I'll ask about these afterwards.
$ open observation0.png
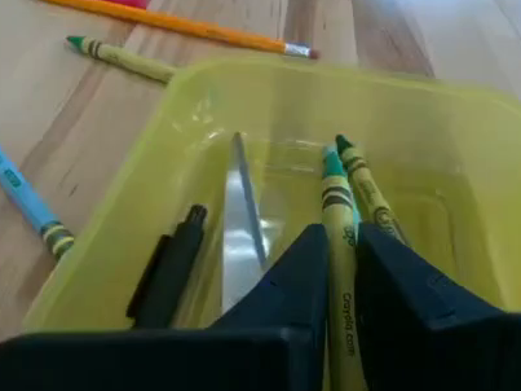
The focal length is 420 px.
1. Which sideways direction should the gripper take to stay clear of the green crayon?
left
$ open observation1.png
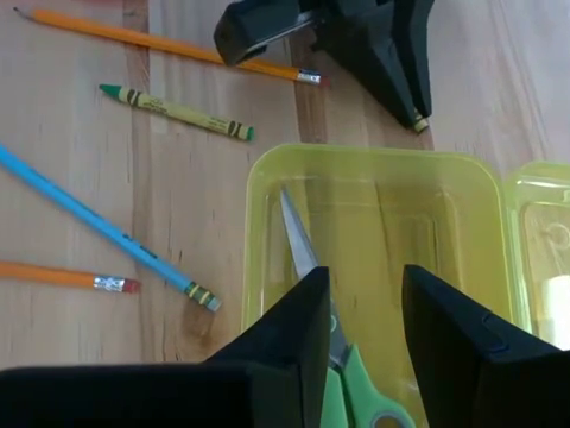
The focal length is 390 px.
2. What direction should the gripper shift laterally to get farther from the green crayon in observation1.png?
right
